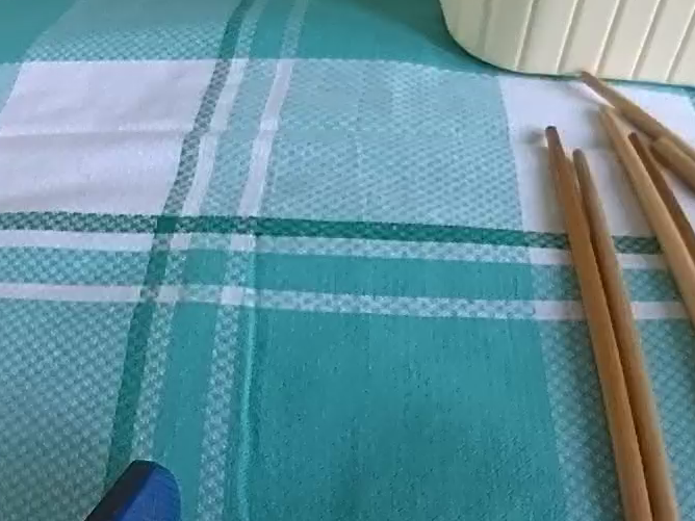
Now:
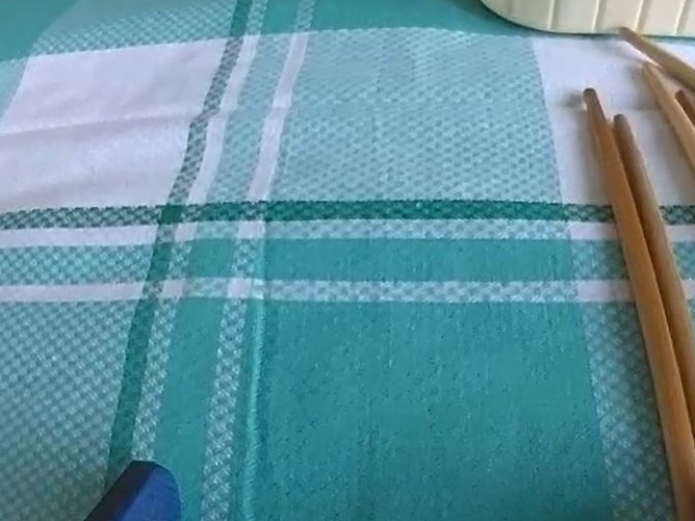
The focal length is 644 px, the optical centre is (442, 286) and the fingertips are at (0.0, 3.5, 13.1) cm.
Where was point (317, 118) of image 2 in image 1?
[303, 142]
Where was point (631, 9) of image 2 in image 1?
[591, 55]
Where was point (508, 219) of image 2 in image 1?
[475, 243]
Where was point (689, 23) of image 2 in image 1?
[644, 69]
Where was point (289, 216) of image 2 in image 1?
[277, 232]
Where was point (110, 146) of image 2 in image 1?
[105, 155]
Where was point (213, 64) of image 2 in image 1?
[203, 84]
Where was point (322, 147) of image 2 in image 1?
[306, 169]
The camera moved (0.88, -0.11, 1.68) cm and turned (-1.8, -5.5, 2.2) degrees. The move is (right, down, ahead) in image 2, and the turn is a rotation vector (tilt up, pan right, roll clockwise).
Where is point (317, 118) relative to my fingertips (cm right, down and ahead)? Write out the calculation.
Match in image 1: (303, 142)
Lens distortion: small
Corrected for the turn = (303, 142) rotated by (1.8, 5.5, -2.2) degrees = (360, 127)
Shift in x = 360 − 317 = 43 px
Pixels from centre = 360 − 442 = -82 px
Depth = (focal length × move right − pixels from centre × move ahead) / shift = (644 × 0.88 − (-82) × 1.68) / 43 = (566.72 − (-137.76)) / 43 = 704.48 / 43 = 16.4 cm
Right of the camera ≈ -3.3 cm
Down from the camera ≈ -4.5 cm
From the fingertips = (right, down, depth) − fingertips = (-3.3, -4.5, 16.4) − (0.0, 3.5, 13.1) = (-3.3, -8.0, 3.3) cm
If I closed now, would that point be between the fingertips? no
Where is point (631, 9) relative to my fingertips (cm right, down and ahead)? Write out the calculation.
Match in image 1: (591, 55)
Lens distortion: too large to triangulate
Depth by eye ≈ 18.9 cm
Right of the camera ≈ 6.1 cm
Down from the camera ≈ -9.0 cm
From the fingertips = (right, down, depth) − fingertips = (6.1, -9.0, 18.9) − (0.0, 3.5, 13.1) = (6.1, -12.5, 5.8) cm
If I closed now, would that point be between the fingertips? no
